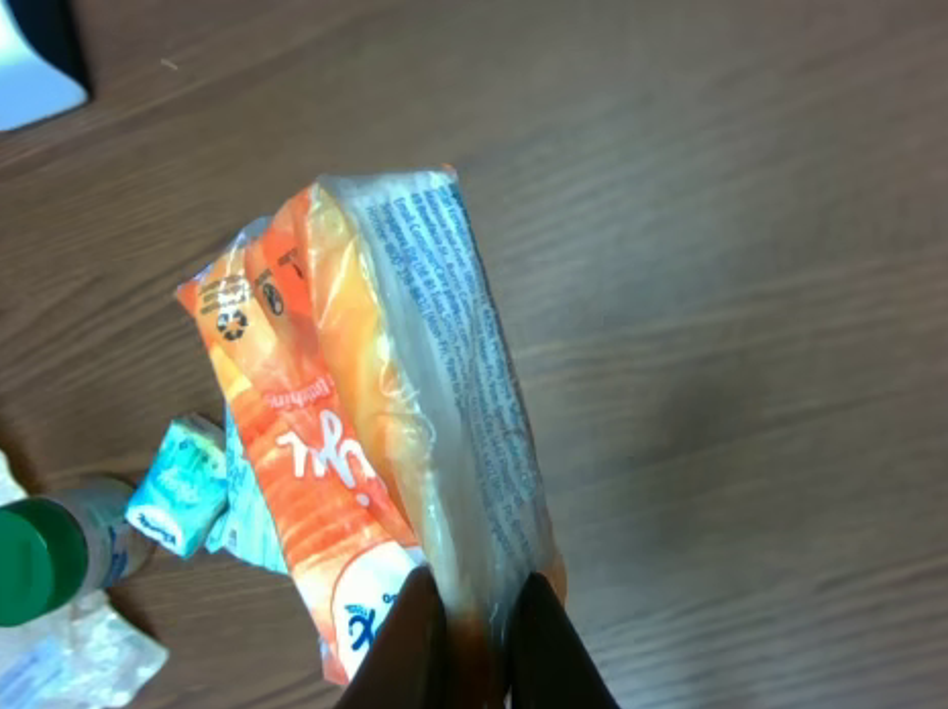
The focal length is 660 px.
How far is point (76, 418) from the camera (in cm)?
44.3
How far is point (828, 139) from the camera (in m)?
0.354
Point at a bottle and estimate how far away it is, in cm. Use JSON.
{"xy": [47, 549], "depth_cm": 35.5}
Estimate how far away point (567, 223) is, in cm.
38.1
